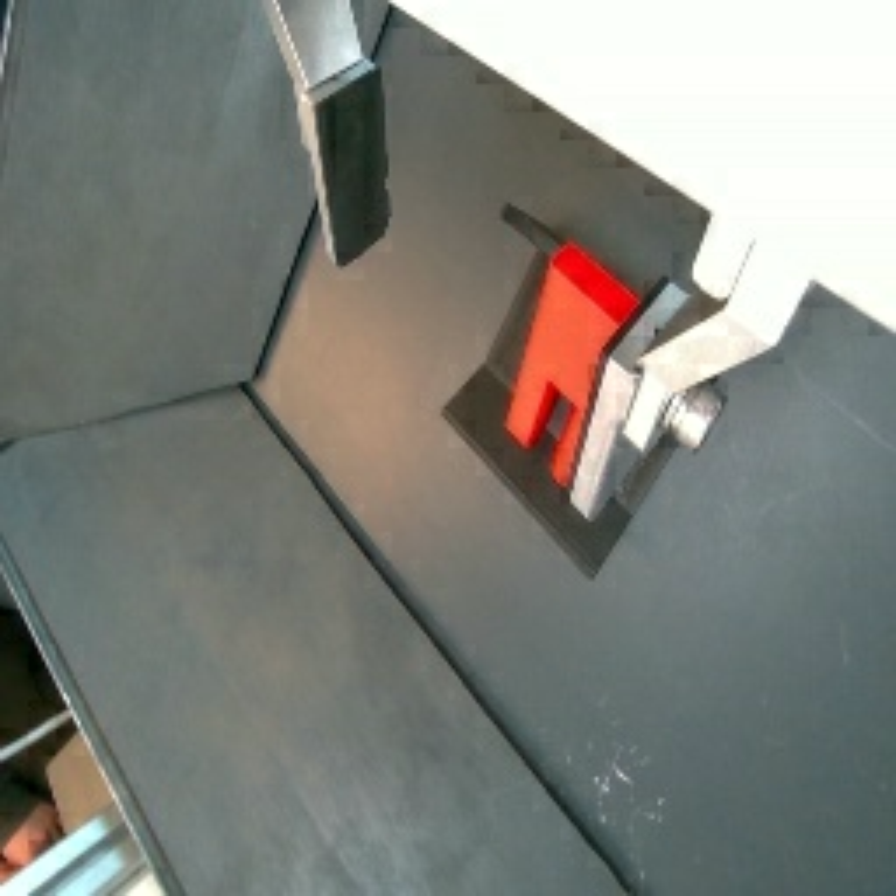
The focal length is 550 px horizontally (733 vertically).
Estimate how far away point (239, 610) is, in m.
0.41
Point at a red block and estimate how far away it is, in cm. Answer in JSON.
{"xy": [582, 306], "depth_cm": 25.9}
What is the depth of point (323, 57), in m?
0.13
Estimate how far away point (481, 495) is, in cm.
38.2
